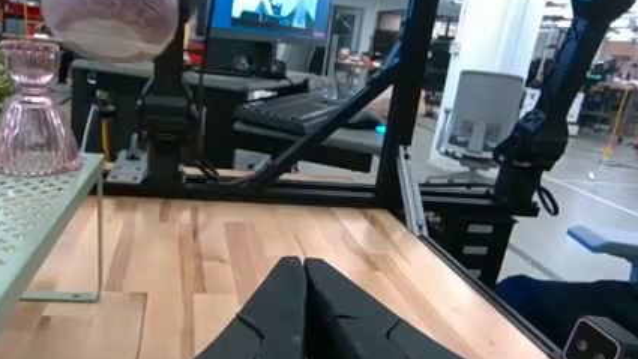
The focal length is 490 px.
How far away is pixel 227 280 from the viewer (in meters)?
0.500

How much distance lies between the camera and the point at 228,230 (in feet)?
2.023

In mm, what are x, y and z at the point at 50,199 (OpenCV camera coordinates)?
(-174, 12, 295)

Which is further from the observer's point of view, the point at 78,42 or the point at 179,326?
the point at 179,326

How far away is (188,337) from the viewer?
1.310ft

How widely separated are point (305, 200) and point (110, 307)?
1.296 ft

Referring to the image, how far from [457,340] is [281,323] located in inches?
17.43

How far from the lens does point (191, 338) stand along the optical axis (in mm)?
398

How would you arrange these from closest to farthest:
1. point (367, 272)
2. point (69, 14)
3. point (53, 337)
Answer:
point (69, 14)
point (53, 337)
point (367, 272)

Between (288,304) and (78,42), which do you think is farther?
(78,42)

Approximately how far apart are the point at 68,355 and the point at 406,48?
0.604m

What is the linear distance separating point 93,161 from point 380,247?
0.389 m

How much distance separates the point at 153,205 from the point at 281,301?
614 millimetres

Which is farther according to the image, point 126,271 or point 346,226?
point 346,226

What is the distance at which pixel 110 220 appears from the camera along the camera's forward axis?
0.582m

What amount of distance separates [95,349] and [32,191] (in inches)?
5.54

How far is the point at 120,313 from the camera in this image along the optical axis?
16.11 inches

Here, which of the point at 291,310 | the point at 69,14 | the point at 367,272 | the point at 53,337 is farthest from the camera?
the point at 367,272

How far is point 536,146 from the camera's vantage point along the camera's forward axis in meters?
0.822

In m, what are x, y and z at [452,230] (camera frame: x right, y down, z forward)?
(0.218, 0.086, 0.837)

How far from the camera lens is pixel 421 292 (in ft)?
1.805

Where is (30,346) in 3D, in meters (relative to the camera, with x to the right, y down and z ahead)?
(-0.224, 0.130, 0.348)

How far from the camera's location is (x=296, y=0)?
1.243m
